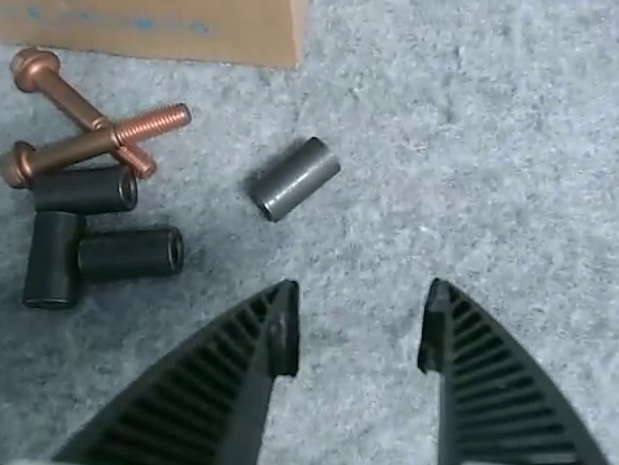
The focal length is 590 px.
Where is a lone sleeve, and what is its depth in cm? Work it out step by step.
Pixel: (294, 176)
Edge pixels: (259, 207), (329, 150)
Size in pixels = √((329 − 259)² + (207 − 150)²) = 90 px
Physical size ≈ 3.5 cm
Depth = focal length × physical size ÷ size in pixels = 590 × 3.5 ÷ 90 = 22.9 cm
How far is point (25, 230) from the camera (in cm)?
23.1
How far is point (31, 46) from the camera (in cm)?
25.9
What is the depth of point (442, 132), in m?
0.247
